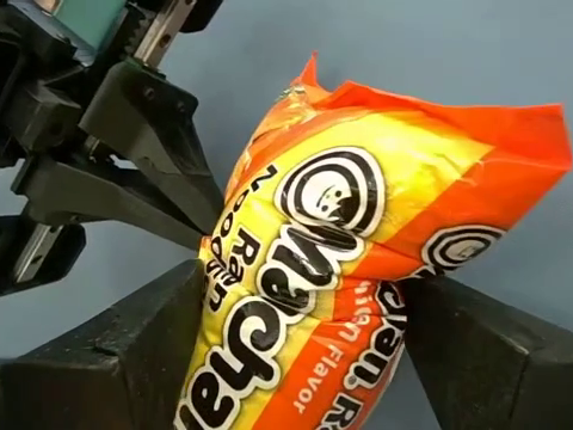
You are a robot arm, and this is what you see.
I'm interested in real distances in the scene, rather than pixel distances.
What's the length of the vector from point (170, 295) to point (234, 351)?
Roughly 2.1 centimeters.

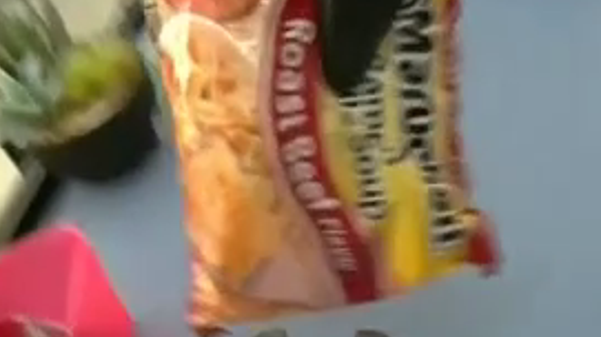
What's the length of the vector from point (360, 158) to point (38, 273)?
Roughly 22.4 centimeters.

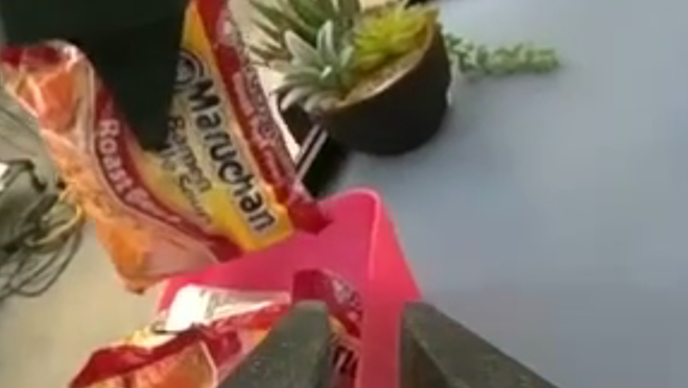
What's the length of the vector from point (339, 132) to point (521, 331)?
Roughly 19.6 centimeters.

